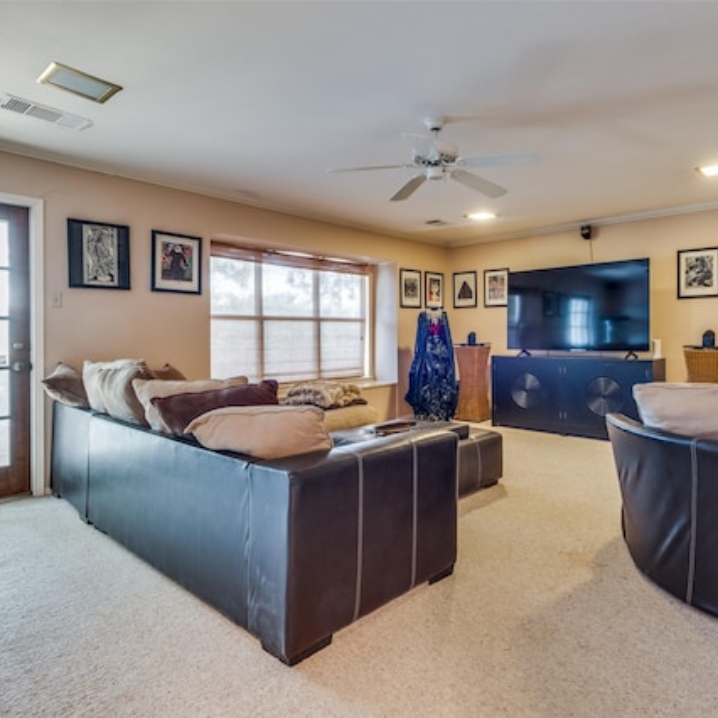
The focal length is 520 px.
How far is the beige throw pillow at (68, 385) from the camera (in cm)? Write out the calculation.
Opposite edges: (42, 385), (83, 385)
True span ≈ 25.1 cm
Span in pixels = 83 − 42 = 41 px
Distance from the camera = focal length × true span ÷ span in pixels = 520 × 25.1 ÷ 41 = 318.3 cm
